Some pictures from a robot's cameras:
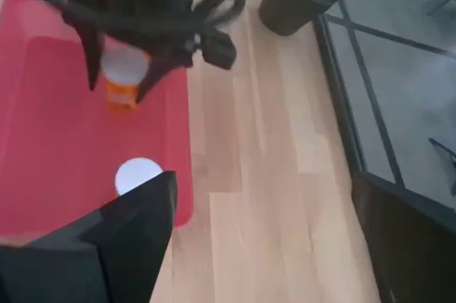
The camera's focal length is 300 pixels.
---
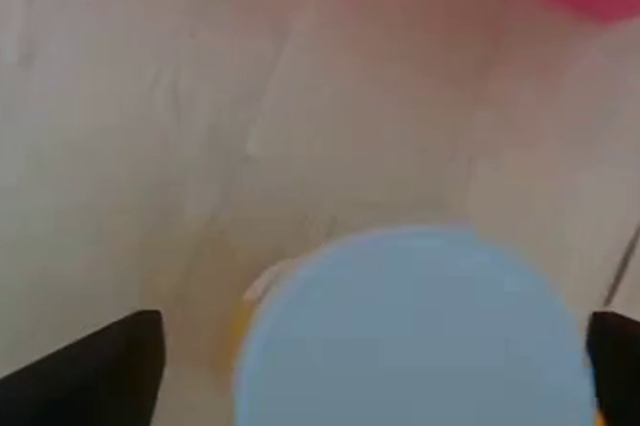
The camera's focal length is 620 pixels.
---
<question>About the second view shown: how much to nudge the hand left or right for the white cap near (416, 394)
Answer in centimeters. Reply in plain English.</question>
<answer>Around 0.3 cm to the right.</answer>
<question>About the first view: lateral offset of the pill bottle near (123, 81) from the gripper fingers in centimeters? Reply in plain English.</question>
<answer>Roughly 11.4 cm to the left.</answer>
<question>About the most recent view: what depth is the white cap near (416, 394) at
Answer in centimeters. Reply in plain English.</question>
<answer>I'd estimate 6.8 cm.</answer>
